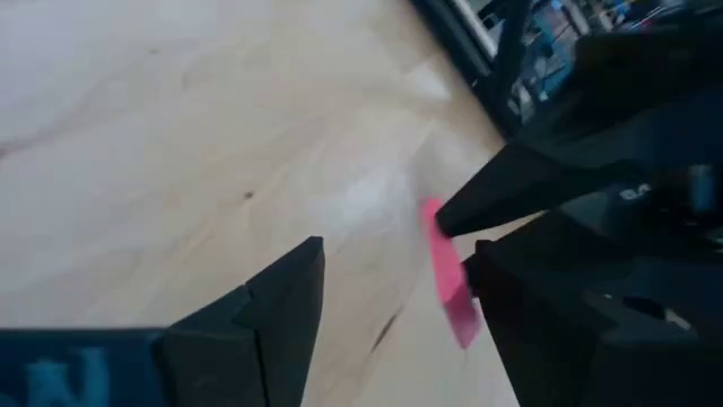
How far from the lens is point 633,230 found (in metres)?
0.12

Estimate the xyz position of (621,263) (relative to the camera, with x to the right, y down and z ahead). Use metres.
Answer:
(0.081, 0.019, 0.112)

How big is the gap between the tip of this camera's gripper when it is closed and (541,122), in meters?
0.07

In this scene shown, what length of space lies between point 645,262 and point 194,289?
0.475 feet

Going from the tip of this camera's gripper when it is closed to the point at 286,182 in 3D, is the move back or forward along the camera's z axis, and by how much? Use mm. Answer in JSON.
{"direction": "forward", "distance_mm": 60}

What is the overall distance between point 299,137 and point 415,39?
0.22 m

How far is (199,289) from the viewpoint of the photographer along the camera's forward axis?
0.403 feet

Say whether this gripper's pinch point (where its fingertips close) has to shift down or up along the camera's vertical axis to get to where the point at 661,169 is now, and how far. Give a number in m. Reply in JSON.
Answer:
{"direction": "up", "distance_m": 0.027}

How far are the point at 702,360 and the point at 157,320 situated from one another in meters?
0.12

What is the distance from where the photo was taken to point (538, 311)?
0.07m

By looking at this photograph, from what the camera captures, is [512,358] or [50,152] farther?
[50,152]

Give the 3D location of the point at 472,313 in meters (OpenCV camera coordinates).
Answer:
(0.032, 0.031, 0.103)

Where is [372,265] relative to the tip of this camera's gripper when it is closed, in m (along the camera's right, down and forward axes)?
(-0.005, 0.013, 0.075)

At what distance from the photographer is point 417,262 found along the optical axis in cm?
21.1

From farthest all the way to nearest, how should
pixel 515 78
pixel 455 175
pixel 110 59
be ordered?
pixel 515 78, pixel 455 175, pixel 110 59

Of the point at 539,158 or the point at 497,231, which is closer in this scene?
the point at 539,158

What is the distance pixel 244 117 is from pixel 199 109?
21 millimetres

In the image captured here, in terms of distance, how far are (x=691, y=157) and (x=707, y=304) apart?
4.9 centimetres

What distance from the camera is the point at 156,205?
12.4 centimetres

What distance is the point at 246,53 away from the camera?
0.19 metres

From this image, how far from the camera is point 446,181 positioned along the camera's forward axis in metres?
0.28

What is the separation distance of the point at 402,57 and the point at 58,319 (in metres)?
0.29

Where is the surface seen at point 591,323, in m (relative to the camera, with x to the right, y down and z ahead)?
(0.040, 0.021, 0.063)

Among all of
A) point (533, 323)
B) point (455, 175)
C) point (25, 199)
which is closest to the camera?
point (533, 323)

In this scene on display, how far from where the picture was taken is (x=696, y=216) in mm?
115

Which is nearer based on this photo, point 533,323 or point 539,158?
point 533,323

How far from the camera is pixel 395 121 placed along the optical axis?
262 mm
